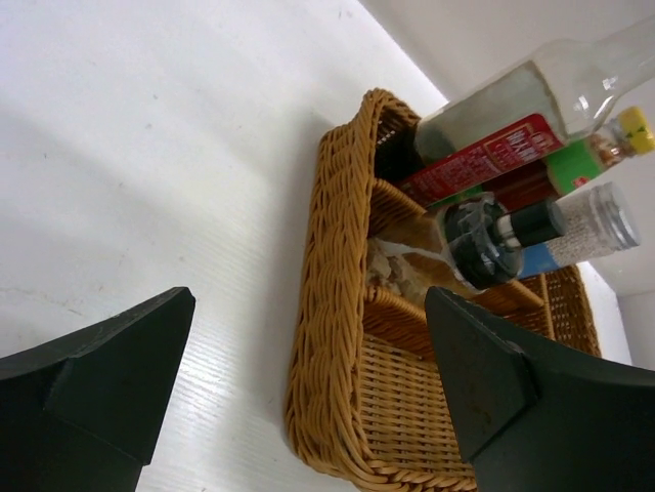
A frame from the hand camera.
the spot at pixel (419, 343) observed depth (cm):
30.2
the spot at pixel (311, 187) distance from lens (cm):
32.8
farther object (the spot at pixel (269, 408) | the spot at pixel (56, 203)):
spot at pixel (269, 408)
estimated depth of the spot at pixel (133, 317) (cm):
11.0
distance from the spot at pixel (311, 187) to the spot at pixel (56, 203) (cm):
18.2
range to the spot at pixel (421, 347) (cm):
30.9
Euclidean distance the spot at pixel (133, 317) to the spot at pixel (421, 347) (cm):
24.4
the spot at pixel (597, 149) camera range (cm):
27.3
